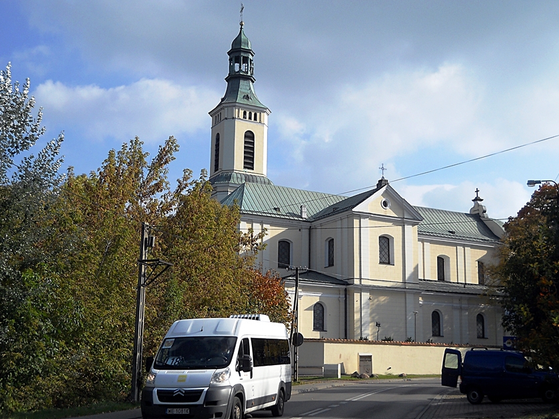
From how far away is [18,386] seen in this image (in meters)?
17.7

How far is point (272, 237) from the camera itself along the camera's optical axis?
176 ft

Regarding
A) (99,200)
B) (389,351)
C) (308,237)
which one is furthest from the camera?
(308,237)

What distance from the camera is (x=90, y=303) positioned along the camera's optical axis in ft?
67.8

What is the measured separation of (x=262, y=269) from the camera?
51679mm

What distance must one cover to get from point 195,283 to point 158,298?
2622 mm

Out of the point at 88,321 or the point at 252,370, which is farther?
the point at 88,321

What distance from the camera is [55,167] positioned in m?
18.3

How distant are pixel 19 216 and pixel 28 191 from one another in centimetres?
74

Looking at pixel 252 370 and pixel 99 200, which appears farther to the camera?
pixel 99 200

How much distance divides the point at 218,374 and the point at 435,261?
48.1 meters

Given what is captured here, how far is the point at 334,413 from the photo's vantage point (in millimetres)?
18991

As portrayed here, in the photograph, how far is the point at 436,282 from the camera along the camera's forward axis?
5799 centimetres

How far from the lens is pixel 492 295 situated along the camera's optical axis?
162 feet

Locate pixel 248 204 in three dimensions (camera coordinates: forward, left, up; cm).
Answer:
(5352, 251, 41)

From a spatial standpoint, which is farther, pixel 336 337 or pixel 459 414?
pixel 336 337

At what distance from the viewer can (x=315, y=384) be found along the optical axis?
113ft

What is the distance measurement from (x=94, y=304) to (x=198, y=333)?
6.17 metres

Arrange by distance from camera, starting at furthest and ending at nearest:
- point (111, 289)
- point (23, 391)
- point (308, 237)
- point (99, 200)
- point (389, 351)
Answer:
point (308, 237) > point (389, 351) > point (99, 200) > point (111, 289) > point (23, 391)

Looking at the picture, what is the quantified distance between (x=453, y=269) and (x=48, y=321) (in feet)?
159

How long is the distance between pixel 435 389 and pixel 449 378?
3.42m

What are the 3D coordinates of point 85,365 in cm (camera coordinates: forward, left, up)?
(2068, 615, -496)

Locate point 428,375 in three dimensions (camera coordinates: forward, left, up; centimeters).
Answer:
(4649, -1059, -1180)
